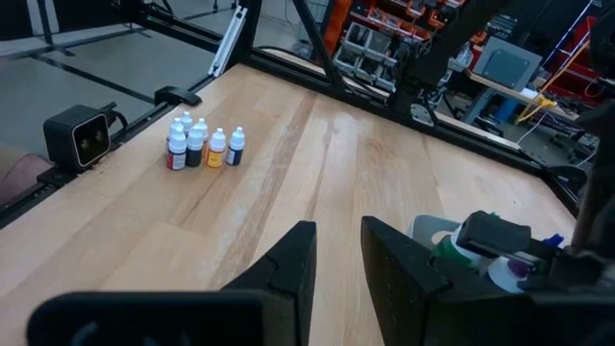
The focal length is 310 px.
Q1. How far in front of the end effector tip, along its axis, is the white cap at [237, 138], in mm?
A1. 267 millimeters along the approach axis.

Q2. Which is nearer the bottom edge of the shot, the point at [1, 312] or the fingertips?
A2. The point at [1, 312] is nearer the bottom of the shot than the fingertips.

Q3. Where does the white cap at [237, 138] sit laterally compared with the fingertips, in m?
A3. Approximately 0.096 meters to the left.

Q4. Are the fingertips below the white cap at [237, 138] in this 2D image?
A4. Yes.

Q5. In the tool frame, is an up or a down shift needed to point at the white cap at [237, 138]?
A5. Move the gripper down.

